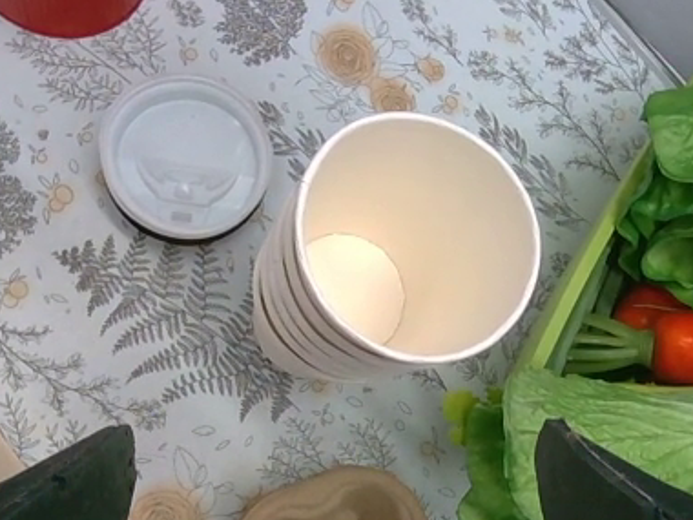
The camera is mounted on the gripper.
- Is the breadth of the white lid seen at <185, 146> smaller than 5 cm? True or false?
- false
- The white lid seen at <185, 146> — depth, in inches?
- 15.6 in
